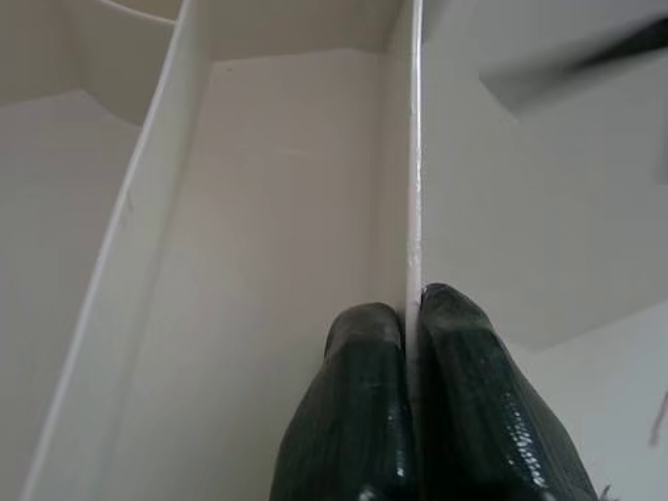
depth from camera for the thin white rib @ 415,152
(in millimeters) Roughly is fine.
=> 109
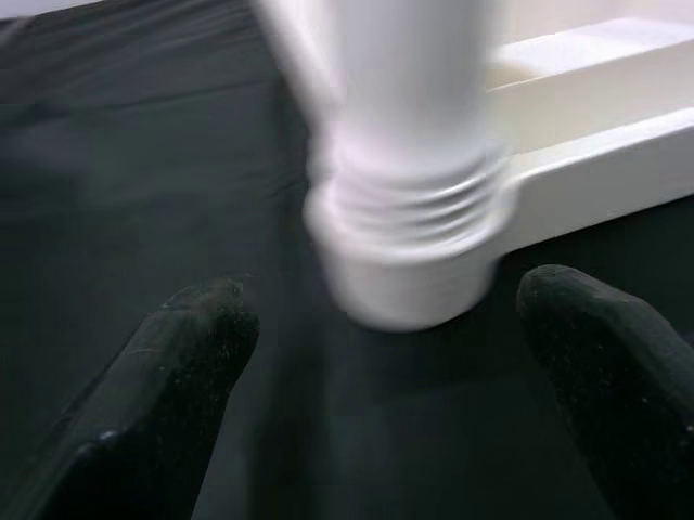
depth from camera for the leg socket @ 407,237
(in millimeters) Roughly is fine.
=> 115
